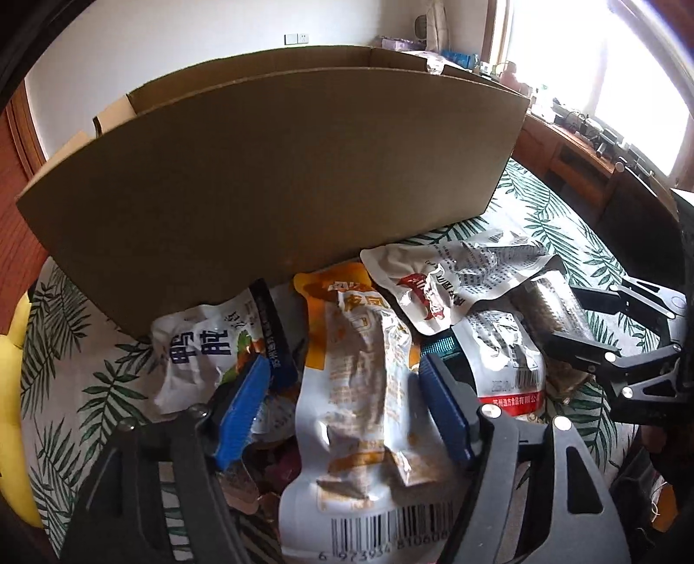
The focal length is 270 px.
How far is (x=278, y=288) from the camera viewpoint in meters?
0.153

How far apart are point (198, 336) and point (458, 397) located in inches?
4.83

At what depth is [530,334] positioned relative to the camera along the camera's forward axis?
0.129 meters

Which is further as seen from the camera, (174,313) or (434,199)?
(434,199)

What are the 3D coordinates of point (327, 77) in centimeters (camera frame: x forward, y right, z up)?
(7.0, -0.6, 7.2)

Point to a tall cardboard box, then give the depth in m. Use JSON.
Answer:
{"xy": [282, 173], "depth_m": 0.096}

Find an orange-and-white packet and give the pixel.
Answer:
[359, 390]

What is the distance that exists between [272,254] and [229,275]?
0.025 m

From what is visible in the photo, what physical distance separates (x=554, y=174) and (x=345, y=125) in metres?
1.240

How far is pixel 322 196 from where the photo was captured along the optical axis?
0.116 metres

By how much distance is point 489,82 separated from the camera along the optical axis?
12.4 centimetres

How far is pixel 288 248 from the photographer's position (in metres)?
0.133

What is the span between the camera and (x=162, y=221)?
8.4 cm

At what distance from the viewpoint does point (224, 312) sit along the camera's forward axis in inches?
5.31

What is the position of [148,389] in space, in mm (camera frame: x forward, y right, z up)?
(112, -112, -58)

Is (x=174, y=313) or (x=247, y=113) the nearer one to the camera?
(x=247, y=113)

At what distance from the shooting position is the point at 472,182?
6.23 inches

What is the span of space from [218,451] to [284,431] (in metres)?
0.051

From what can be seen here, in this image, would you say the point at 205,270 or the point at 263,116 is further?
the point at 205,270
